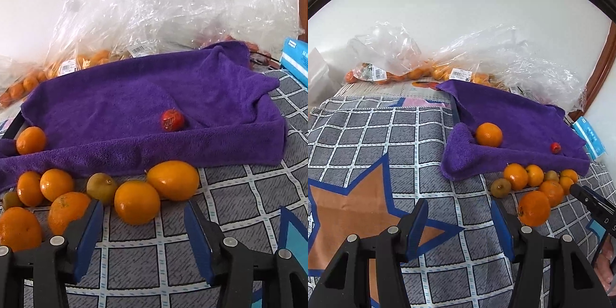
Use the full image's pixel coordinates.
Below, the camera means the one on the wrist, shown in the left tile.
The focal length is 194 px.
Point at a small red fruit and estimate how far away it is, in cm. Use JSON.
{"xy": [172, 120], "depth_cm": 18.9}
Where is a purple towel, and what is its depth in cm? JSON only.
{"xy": [139, 98], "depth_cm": 25.5}
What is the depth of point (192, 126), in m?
0.194
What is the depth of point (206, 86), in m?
0.252
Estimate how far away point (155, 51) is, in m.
0.311
